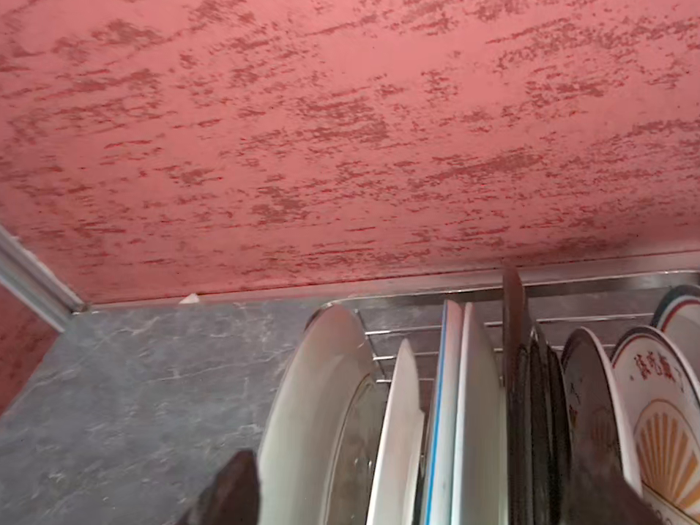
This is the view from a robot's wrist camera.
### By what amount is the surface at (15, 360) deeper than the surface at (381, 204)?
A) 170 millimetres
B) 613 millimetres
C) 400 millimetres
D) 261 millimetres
D)

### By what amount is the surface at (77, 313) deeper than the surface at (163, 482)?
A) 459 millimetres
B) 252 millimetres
B)

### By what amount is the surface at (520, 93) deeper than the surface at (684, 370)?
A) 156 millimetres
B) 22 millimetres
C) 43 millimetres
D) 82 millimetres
A)

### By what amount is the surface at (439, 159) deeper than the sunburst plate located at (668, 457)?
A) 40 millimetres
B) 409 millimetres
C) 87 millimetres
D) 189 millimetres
D)

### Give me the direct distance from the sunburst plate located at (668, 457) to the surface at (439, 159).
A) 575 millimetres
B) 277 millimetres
B)

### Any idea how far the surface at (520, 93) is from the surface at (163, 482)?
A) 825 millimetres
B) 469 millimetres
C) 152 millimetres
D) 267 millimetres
B)

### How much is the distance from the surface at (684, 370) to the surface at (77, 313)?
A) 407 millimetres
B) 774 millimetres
B)

